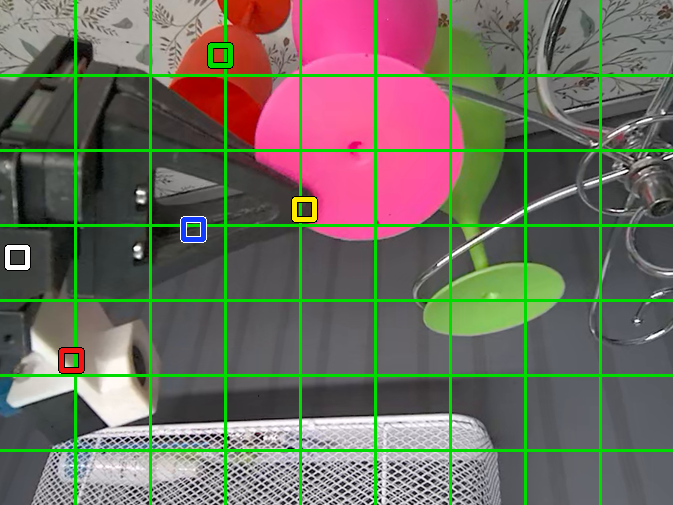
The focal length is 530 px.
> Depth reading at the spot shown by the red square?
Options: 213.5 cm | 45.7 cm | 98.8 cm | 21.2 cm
21.2 cm
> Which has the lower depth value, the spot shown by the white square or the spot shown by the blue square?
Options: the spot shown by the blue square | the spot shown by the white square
the spot shown by the white square
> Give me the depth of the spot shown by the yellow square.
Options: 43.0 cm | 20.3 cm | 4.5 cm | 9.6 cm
20.3 cm
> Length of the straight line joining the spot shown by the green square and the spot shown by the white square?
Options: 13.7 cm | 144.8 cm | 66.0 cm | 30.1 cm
30.1 cm
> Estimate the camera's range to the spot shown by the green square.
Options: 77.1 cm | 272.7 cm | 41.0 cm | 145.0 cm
41.0 cm
